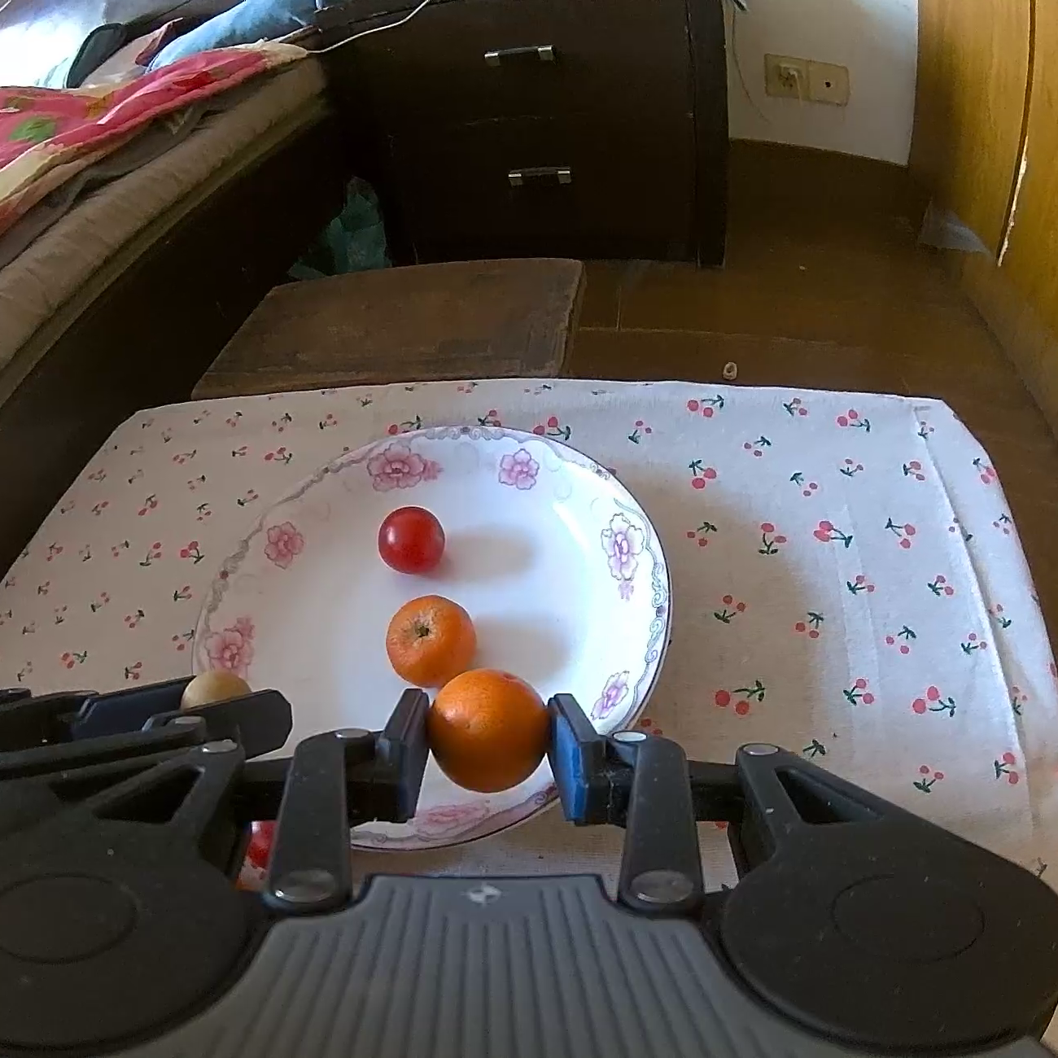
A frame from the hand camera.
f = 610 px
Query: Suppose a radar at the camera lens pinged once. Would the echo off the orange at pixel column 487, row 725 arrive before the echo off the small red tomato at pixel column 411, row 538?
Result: yes
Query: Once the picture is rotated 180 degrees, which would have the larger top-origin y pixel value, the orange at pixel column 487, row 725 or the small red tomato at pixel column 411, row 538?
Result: the small red tomato
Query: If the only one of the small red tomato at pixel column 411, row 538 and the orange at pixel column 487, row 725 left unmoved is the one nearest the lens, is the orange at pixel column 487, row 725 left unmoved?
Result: yes
